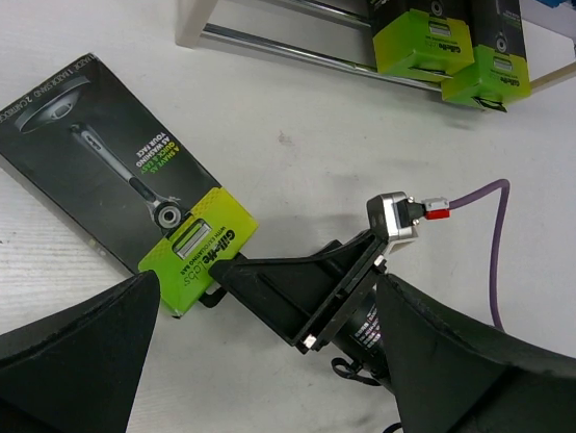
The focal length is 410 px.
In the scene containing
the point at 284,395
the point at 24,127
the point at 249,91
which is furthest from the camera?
the point at 249,91

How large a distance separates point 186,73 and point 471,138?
1.310 feet

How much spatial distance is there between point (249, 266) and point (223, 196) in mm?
67

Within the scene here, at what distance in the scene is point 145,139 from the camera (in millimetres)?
303

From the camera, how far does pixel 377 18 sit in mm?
462

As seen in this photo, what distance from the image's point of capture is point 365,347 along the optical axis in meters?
0.311

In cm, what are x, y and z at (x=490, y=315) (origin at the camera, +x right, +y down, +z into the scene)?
(26.8, 13.1, 53.6)

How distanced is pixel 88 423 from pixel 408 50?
1.434 feet

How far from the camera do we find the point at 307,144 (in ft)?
1.448

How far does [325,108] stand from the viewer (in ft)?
1.512

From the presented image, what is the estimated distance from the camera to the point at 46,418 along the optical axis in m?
0.075

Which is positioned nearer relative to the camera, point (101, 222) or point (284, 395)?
point (101, 222)

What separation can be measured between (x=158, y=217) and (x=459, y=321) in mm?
245

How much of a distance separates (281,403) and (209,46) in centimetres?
35.1

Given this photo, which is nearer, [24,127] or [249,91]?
[24,127]

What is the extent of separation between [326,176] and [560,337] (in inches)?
17.97

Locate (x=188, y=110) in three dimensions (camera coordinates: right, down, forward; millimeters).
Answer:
(-93, -98, 383)

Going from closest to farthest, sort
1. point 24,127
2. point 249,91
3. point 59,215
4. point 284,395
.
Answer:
1. point 24,127
2. point 59,215
3. point 284,395
4. point 249,91

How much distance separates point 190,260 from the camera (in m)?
0.306

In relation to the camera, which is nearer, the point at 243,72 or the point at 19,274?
the point at 19,274

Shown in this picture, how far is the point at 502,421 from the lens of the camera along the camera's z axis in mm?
64

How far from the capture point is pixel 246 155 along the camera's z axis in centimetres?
40.5

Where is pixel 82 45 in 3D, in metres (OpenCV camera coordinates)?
(-0.174, -0.145, 0.347)
